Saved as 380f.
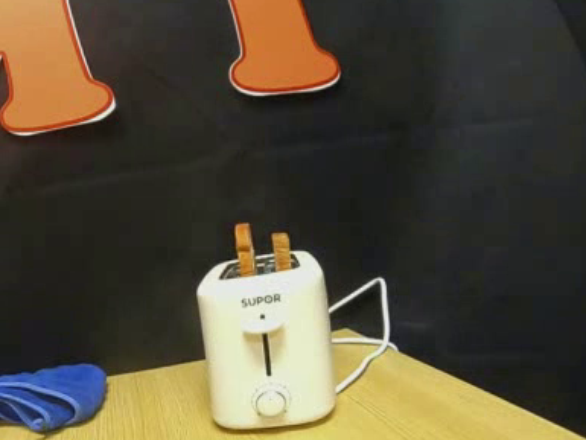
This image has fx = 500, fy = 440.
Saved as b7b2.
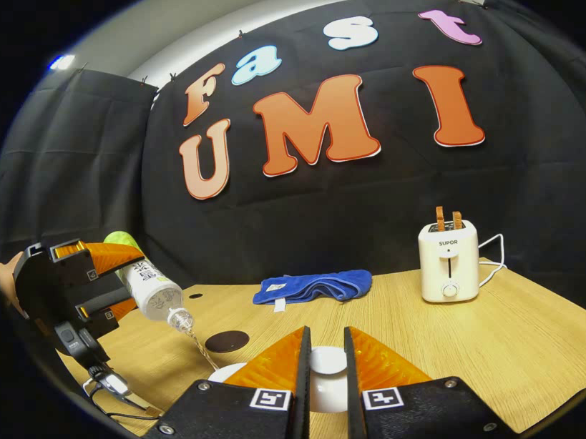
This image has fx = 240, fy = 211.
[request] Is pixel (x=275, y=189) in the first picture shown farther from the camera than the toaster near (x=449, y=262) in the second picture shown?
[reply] yes
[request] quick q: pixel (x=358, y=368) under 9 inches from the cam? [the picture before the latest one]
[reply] no
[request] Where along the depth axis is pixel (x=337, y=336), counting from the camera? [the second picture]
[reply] 13 inches
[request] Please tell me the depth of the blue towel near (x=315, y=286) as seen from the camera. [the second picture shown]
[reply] 21 inches
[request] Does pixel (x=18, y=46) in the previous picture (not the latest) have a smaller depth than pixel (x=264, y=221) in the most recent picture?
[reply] yes
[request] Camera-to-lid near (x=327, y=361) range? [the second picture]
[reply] 4 inches
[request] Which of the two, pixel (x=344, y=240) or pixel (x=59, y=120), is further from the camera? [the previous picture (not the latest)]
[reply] pixel (x=344, y=240)
